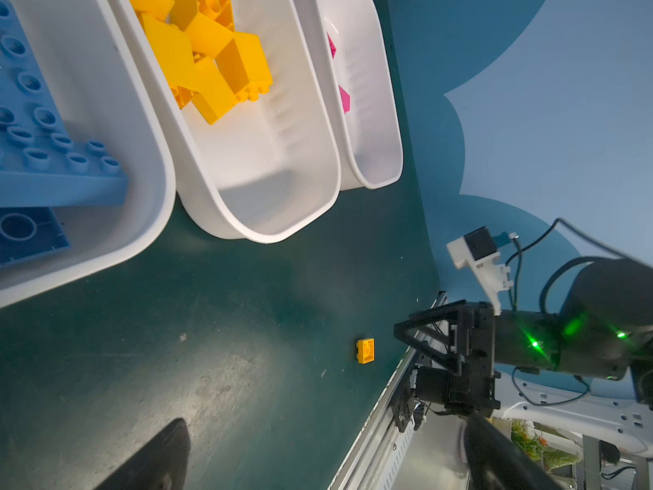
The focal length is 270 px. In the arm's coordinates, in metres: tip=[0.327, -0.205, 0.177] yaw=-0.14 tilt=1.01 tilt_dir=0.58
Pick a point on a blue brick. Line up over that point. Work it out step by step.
Blue brick: pixel (12, 169)
Going straight down, the gripper lands at: (145, 361)
Gap right in the picture ≈ -0.075 m
Gap up in the picture ≈ 0.095 m
Picture right, in the arm's axes = (cos(yaw), sin(yaw)) = (cos(-0.14), sin(-0.14)) = (0.990, -0.140)
Picture up, in the arm's axes = (-sin(yaw), cos(yaw)) = (0.140, 0.990)
Move = gap right × picture right + gap up × picture up = -0.075 × (0.990, -0.140) + 0.095 × (0.140, 0.990) = (-0.061, 0.105) m
Goal = tip + move = (0.327, -0.205) + (-0.061, 0.105) = (0.266, -0.100) m
Length of the move = √((-0.061)² + 0.105²) = 0.121 m
Lined up before moving (within 0.02 m)? 0.121 ≥ 0.02, so no
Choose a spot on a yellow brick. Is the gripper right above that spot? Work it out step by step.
Yellow brick: pixel (240, 60)
Going straight down, the gripper lands at: (145, 361)
Gap right in the picture ≈ 0.039 m
Gap up in the picture ≈ 0.229 m
Picture right, in the arm's axes = (cos(yaw), sin(yaw)) = (cos(-0.14), sin(-0.14)) = (0.990, -0.140)
Picture up, in the arm's axes = (-sin(yaw), cos(yaw)) = (0.140, 0.990)
Move = gap right × picture right + gap up × picture up = 0.039 × (0.990, -0.140) + 0.229 × (0.140, 0.990) = (0.071, 0.221) m
Goal = tip + move = (0.327, -0.205) + (0.071, 0.221) = (0.398, 0.016) m
Length of the move = √(0.071² + 0.221²) = 0.232 m
Lined up (within 0.02 m)? 0.232 ≥ 0.02, so no
